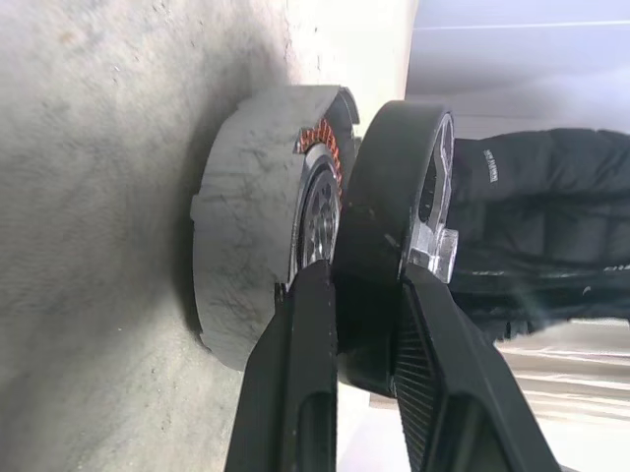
which one is more distant point 300,29 or point 400,307

point 300,29

which one is more distant point 136,361 or point 94,96

point 136,361

Please tell me the depth of point 362,151 as seen from the camera.

3.6 inches

What's the range from the camera to point 404,214?

3.2 inches

What's the range from the camera to point 420,139?

3.6 inches

